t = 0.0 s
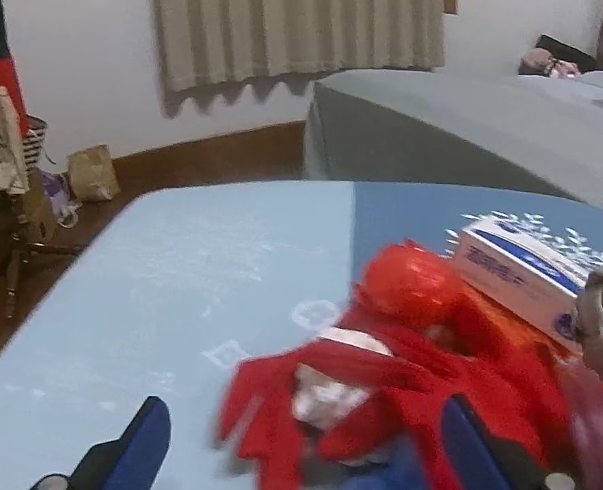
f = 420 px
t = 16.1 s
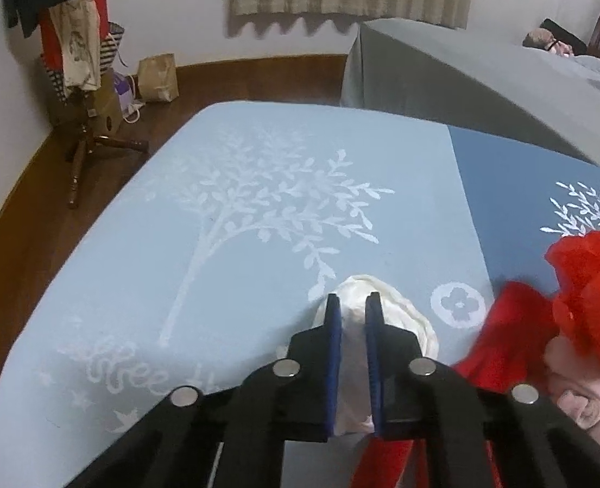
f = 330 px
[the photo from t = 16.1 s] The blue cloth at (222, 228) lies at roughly 21.2 cm from the camera.
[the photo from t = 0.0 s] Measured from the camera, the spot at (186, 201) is 48.0 cm away.
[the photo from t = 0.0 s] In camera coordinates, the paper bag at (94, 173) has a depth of 179.8 cm.
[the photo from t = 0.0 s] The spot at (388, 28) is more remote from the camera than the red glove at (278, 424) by 185.6 cm.
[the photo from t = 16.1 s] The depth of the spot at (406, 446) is 11.1 cm.
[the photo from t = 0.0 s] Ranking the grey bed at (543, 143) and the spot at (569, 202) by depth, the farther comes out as the grey bed at (543, 143).
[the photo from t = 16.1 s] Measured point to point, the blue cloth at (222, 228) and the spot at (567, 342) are 20.4 cm apart.
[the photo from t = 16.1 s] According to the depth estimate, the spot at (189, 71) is 165.1 cm from the camera.
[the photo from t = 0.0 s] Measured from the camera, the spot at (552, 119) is 105.0 cm away.
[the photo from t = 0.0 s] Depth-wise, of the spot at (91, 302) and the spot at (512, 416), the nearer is the spot at (512, 416).
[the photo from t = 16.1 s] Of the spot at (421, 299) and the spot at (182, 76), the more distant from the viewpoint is the spot at (182, 76).
